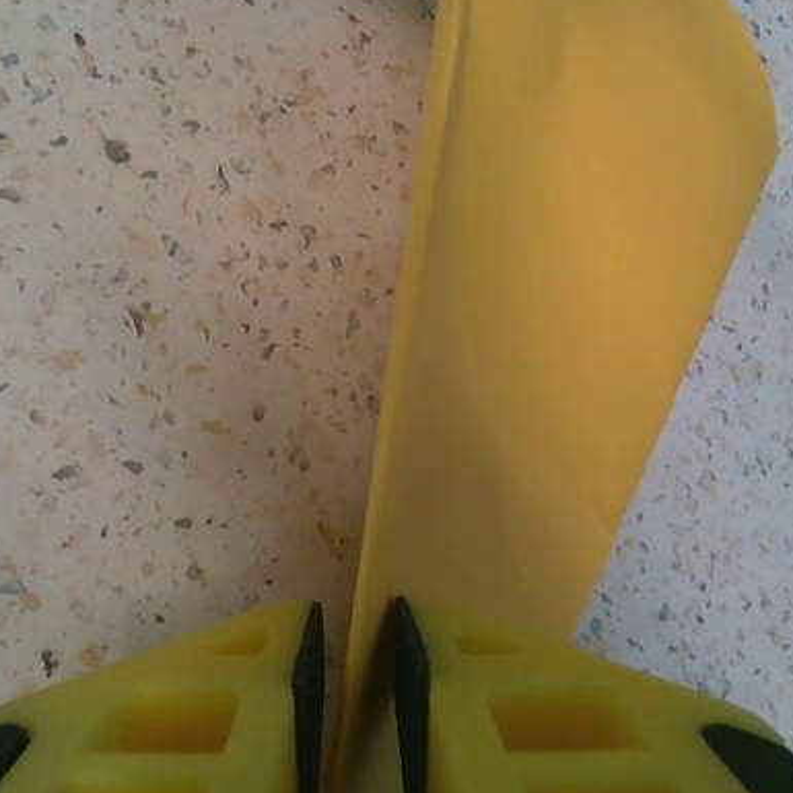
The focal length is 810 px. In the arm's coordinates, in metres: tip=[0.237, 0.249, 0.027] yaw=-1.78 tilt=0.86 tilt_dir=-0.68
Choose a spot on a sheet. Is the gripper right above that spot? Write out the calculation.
Sheet: pixel (594, 254)
Where the gripper would land: (349, 642)
Gap right in the image ~ 0.050 m
Gap up in the image ~ 0.060 m
Image right, in the arm's axes = (cos(yaw), sin(yaw)) = (cos(-1.78), sin(-1.78)) = (-0.208, -0.978)
Image up, in the arm's axes = (-sin(yaw), cos(yaw)) = (0.978, -0.208)
Move = gap right * image right + gap up * image up = 0.050 * (-0.208, -0.978) + 0.060 * (0.978, -0.208) = (0.048, -0.061) m
New position = tip + move = (0.237, 0.249) + (0.048, -0.061) = (0.285, 0.188) m
Distance to move = sqrt(0.048**2 + (-0.061)**2) = 0.078 m
Lined up (within 0.02 m)? 0.078 >= 0.02, so no
